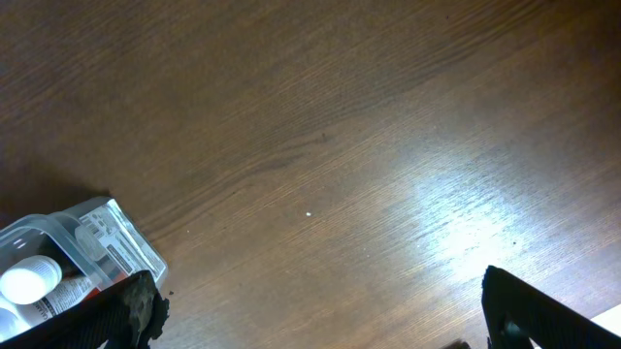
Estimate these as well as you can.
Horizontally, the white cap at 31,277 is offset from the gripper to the left.
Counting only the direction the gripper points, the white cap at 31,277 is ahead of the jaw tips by 10 cm.
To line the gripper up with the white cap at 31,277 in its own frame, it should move 20 cm left and 9 cm down.
